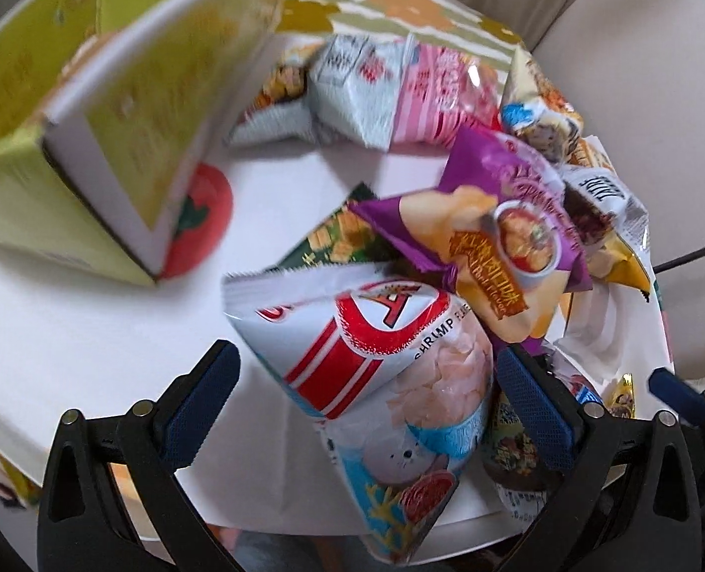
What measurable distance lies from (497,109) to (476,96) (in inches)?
0.88

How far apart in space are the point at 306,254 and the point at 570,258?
5.82 inches

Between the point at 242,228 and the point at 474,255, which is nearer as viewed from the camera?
the point at 474,255

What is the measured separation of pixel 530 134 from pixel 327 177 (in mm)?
170

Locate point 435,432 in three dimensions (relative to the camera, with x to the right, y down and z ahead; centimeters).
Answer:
(3.0, 5.6, 10.3)

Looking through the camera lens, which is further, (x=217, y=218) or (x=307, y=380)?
(x=217, y=218)

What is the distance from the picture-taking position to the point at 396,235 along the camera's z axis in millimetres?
150

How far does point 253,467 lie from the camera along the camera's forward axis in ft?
0.524

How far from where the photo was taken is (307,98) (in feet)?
0.524

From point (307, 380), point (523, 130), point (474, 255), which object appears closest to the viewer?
point (307, 380)

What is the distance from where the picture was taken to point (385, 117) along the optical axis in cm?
15.1

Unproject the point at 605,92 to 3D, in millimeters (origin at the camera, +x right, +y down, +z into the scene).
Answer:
(884, -652, 621)

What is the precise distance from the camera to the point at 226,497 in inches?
5.84

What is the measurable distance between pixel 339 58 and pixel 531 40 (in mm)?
1495

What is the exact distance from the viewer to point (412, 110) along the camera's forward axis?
0.200 meters

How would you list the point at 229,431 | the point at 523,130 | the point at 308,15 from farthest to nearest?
the point at 308,15, the point at 523,130, the point at 229,431

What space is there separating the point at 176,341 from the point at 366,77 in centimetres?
19.4

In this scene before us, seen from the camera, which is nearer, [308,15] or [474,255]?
[474,255]

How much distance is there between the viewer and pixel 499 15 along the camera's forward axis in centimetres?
82.3

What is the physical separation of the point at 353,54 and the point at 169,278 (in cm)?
17.6

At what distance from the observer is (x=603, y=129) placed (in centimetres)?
65.9

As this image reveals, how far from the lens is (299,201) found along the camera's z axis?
0.637ft

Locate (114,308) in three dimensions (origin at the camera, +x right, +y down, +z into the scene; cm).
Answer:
(-15.3, 1.9, 15.3)
